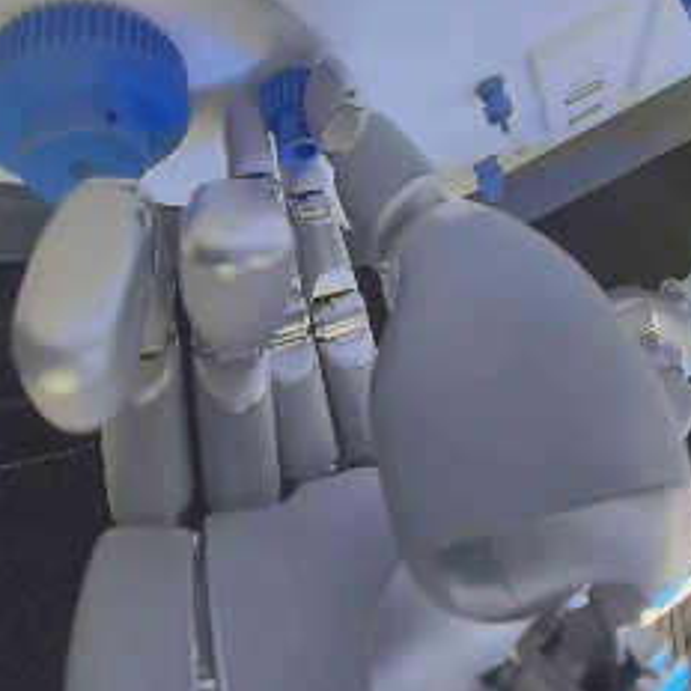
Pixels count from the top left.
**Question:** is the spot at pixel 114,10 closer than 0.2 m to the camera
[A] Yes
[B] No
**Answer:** A

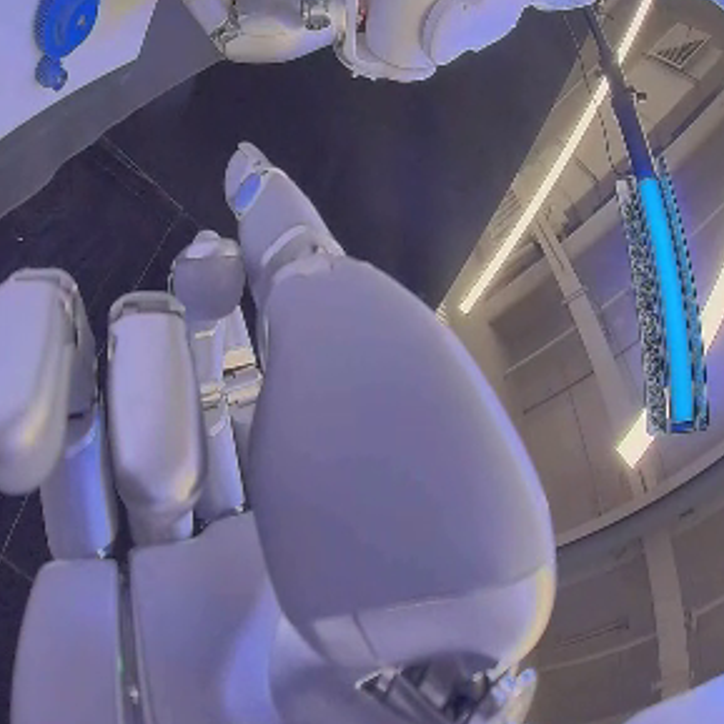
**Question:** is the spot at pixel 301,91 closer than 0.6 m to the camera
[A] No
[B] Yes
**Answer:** A

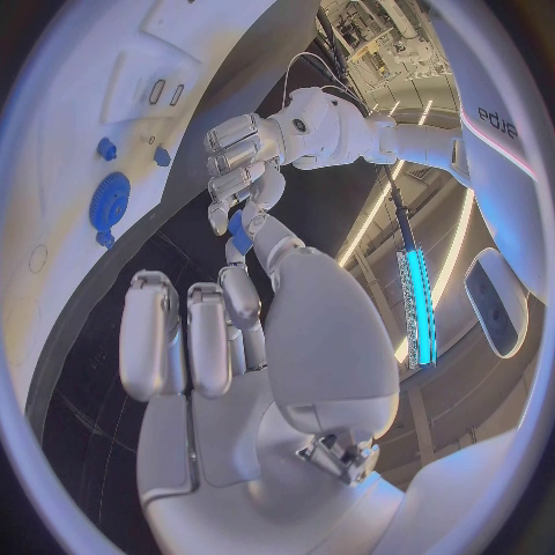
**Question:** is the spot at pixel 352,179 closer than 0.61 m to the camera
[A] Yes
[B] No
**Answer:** B

